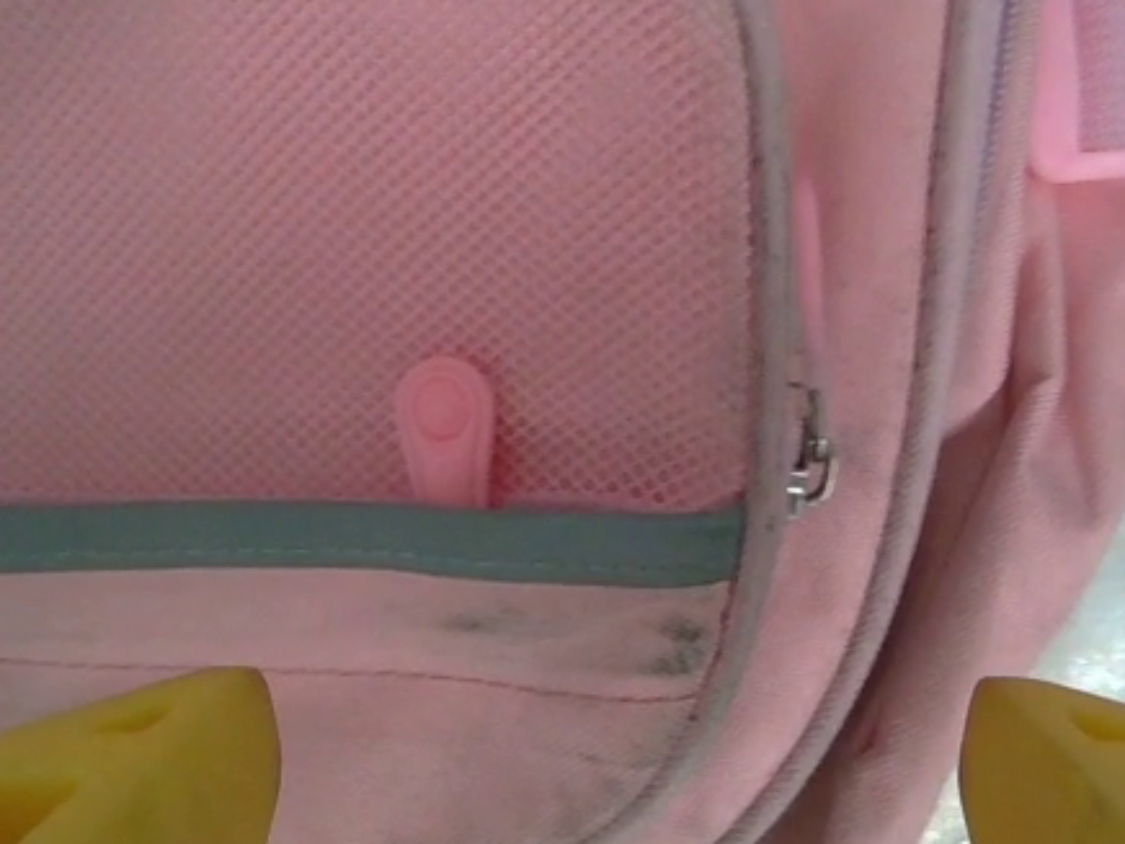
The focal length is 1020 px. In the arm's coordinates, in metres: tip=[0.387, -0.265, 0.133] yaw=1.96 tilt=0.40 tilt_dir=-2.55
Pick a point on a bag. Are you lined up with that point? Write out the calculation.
Bag: at (383, 246)
Where the gripper would land: (644, 594)
Error right in the picture ≈ -0.036 m
Error up in the picture ≈ 0.046 m
Picture right, in the arm's axes = (cos(yaw), sin(yaw)) = (cos(1.96), sin(1.96)) = (-0.379, 0.925)
Picture up, in the arm's axes = (-sin(yaw), cos(yaw)) = (-0.925, -0.379)
Move = error right * picture right + error up * picture up = -0.036 * (-0.379, 0.925) + 0.046 * (-0.925, -0.379) = (-0.029, -0.051) m
New position = tip + move = (0.387, -0.265) + (-0.029, -0.051) = (0.358, -0.316) m
Length of the move = sqrt((-0.029)^2 + (-0.051)^2) = 0.059 m
Lined up (within 0.02 m)? 0.059 >= 0.02, so no
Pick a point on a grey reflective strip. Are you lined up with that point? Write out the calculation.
Grey reflective strip: at (561, 548)
Where the gripper would land: (644, 594)
Error right in the picture ≈ -0.012 m
Error up in the picture ≈ 0.006 m
Picture right, in the arm's axes = (cos(yaw), sin(yaw)) = (cos(1.96), sin(1.96)) = (-0.379, 0.925)
Picture up, in the arm's axes = (-sin(yaw), cos(yaw)) = (-0.925, -0.379)
Move = error right * picture right + error up * picture up = -0.012 * (-0.379, 0.925) + 0.006 * (-0.925, -0.379) = (-0.001, -0.013) m
New position = tip + move = (0.387, -0.265) + (-0.001, -0.013) = (0.386, -0.278) m
Length of the move = sqrt((-0.001)^2 + (-0.013)^2) = 0.013 m
Lined up (within 0.02 m)? 0.013 < 0.02, so yes
